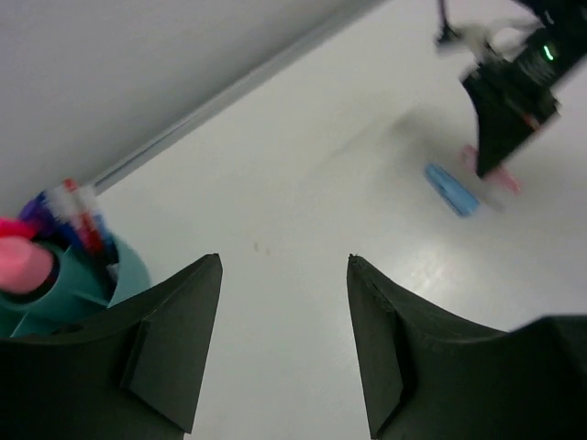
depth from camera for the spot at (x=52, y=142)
about 19.2 in

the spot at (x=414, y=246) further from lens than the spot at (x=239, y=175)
no

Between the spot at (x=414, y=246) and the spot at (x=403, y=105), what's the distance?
about 9.0 in

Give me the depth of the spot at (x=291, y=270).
about 17.1 in

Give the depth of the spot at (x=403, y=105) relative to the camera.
about 21.2 in

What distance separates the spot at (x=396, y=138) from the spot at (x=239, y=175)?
about 9.0 in

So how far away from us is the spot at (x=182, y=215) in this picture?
about 19.0 in

